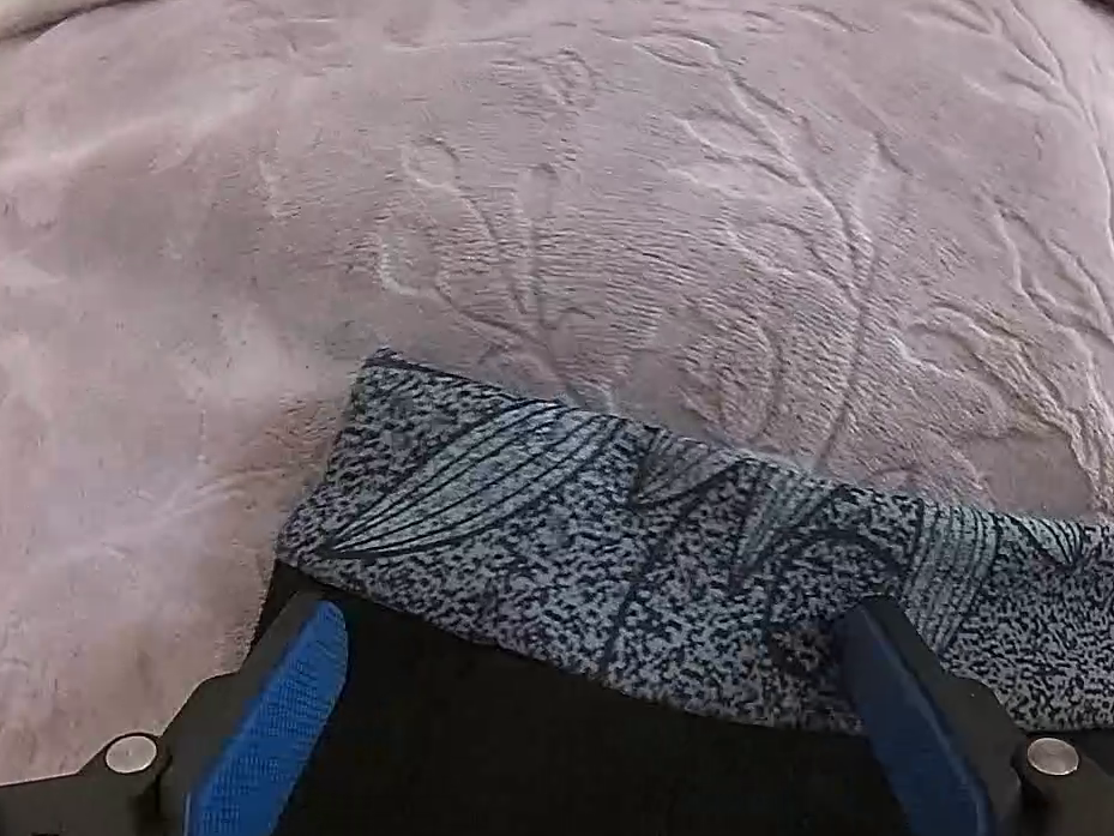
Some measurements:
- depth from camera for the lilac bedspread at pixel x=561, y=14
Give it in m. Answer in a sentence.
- From where the picture was taken, the lilac bedspread at pixel x=561, y=14 is about 0.170 m away.
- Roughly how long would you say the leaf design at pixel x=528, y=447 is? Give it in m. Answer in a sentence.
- Measured end to end, the leaf design at pixel x=528, y=447 is approximately 0.048 m.
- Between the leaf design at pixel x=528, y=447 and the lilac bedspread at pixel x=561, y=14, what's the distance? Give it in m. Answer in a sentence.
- Going straight from the leaf design at pixel x=528, y=447 to the lilac bedspread at pixel x=561, y=14 covers 0.117 m.
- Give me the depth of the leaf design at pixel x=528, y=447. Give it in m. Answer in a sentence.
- As far as I can tell, the leaf design at pixel x=528, y=447 is 0.122 m from the camera.
